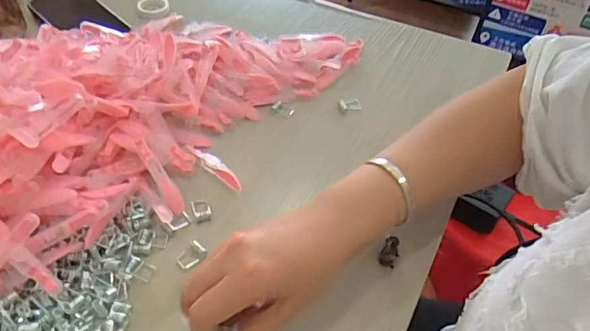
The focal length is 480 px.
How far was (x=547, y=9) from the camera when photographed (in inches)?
61.08

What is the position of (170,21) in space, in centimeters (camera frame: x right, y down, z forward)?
(-15.6, -18.0, 59.6)

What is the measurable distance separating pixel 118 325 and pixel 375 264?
19.9 centimetres

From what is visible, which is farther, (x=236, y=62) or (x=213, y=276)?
(x=236, y=62)

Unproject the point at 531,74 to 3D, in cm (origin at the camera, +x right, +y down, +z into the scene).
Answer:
(17.7, -6.8, 35.6)

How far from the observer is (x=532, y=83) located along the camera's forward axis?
351mm

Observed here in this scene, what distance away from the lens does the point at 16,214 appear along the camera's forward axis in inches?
13.98

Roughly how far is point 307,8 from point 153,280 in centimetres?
43.0

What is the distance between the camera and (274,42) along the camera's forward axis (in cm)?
56.6

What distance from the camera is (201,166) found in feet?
1.46

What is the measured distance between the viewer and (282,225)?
1.053 ft

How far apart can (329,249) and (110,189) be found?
0.19m

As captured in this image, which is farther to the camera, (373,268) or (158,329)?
(373,268)

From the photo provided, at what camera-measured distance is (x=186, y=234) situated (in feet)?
1.31

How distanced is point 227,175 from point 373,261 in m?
0.15

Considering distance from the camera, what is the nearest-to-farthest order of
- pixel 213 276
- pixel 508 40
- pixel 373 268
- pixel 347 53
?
pixel 213 276, pixel 373 268, pixel 347 53, pixel 508 40

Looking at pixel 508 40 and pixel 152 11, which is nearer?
pixel 152 11

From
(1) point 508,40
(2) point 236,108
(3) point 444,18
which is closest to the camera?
(2) point 236,108

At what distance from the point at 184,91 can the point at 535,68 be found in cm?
32.8

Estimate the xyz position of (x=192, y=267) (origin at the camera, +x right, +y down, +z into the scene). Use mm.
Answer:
(-81, 81, 377)

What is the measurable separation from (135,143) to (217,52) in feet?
0.55

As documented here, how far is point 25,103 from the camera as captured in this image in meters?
0.35

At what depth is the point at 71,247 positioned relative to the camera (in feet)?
1.17
